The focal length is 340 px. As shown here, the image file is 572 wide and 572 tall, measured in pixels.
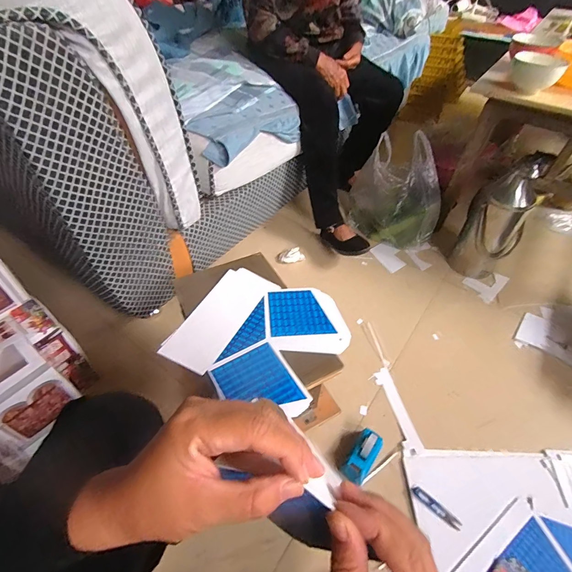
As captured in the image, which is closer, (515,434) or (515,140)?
(515,434)

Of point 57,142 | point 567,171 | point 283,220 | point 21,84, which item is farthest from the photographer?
point 567,171

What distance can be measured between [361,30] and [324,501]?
154.3 centimetres

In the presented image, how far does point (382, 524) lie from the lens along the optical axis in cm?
20.4

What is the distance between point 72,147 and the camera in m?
0.58

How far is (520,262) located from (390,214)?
50.8 centimetres

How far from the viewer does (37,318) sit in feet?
2.36

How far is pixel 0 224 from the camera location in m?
1.09

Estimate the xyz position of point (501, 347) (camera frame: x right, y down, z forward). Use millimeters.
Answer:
(633, 180, 1008)

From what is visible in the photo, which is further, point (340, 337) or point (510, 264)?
point (510, 264)

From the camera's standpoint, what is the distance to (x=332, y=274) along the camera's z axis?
118.2 centimetres

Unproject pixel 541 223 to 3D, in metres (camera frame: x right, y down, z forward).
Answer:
(1.057, -0.259, 1.421)

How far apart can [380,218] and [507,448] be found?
31.93 inches

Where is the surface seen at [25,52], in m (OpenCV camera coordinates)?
(-0.361, -0.324, 0.475)

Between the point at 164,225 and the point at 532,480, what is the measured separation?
3.367 ft

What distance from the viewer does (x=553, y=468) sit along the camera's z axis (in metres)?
0.78

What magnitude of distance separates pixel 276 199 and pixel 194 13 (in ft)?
2.88

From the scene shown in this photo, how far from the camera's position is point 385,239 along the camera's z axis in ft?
4.21

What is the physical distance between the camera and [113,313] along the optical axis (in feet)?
3.35

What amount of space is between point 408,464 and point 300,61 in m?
1.21

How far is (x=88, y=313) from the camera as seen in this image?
39.90 inches

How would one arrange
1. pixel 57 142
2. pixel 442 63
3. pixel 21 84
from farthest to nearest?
pixel 442 63
pixel 57 142
pixel 21 84

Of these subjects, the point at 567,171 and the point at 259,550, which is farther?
the point at 567,171
